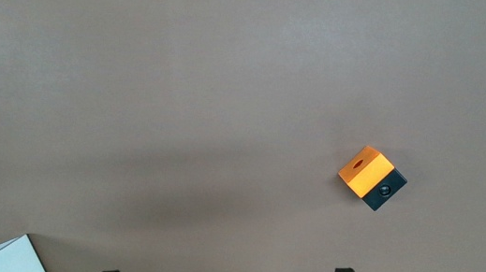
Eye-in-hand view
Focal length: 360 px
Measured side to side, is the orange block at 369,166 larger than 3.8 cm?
yes
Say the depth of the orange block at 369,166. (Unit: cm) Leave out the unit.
55.6
